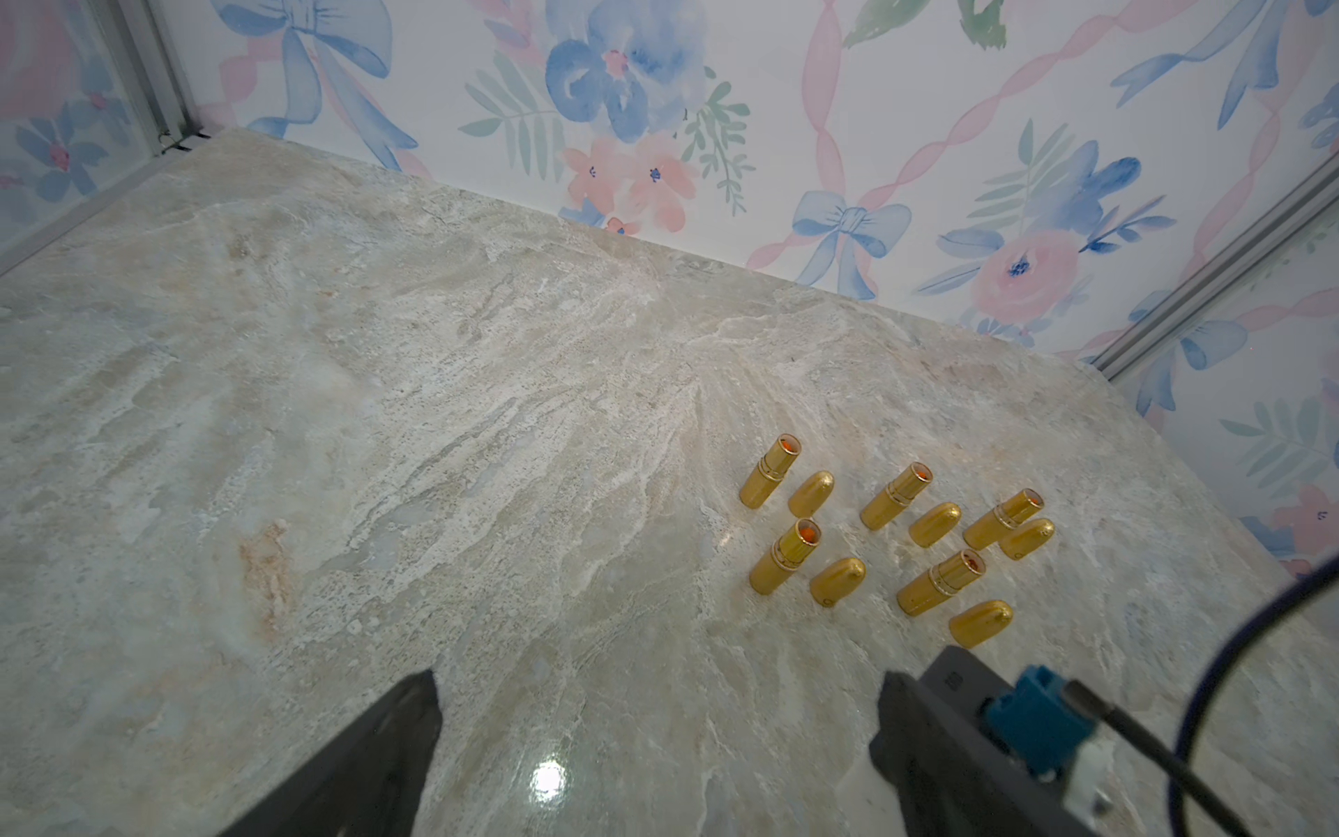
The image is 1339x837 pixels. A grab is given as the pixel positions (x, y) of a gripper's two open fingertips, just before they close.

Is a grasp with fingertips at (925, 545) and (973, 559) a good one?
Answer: No

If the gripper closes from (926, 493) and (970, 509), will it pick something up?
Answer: No

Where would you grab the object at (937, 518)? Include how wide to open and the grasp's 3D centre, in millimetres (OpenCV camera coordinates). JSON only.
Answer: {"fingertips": [[908, 508], [948, 552]], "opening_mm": 39, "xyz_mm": [206, 77, 362]}

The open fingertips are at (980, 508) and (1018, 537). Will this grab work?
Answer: Yes

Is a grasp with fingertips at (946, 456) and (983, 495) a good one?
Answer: No

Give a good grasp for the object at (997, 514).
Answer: [[980, 500], [1021, 544]]

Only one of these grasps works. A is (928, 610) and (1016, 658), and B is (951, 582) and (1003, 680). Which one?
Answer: B

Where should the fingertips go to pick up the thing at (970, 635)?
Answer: [[955, 587], [988, 674]]

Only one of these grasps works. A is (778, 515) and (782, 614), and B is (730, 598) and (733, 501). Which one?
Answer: A

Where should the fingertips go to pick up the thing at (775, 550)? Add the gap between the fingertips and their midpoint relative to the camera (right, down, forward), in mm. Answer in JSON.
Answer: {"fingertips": [[757, 534], [807, 589]], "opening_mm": 40, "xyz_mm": [72, 76, 278]}

